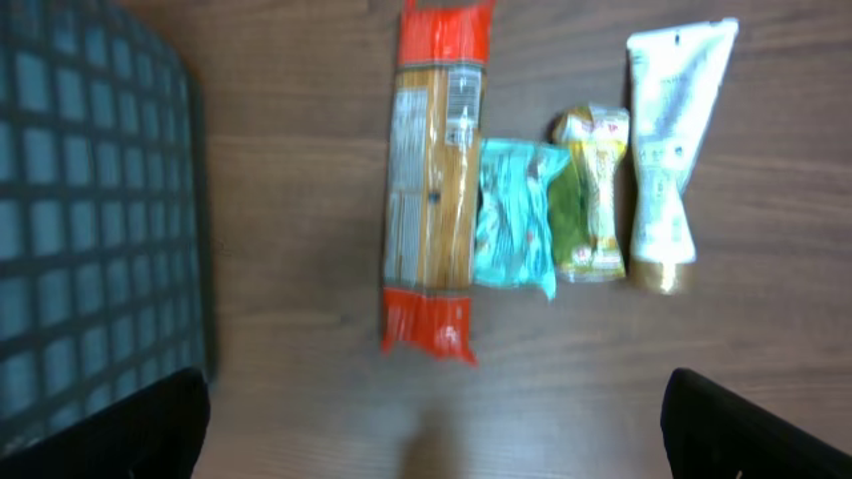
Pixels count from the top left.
For the fingertips to meet the white tube at [682, 53], what sideways, vertical and forward/back shift is required?
=> Right 202mm, then up 56mm, then forward 301mm.
What forward distance along the gripper's axis separates the fingertips from the teal packet at [522, 165]?
=> About 265mm.
Still short of the long orange-red package at [433, 168] after the jaws advance 620mm straight ahead? Return a boolean.
=> False
What's the sideways correction so the jaws line up with the long orange-red package at [433, 168]?
=> Right 4mm.
Which side would I find the teal packet at [522, 165] on relative to my fingers, left or right?
=> Right.
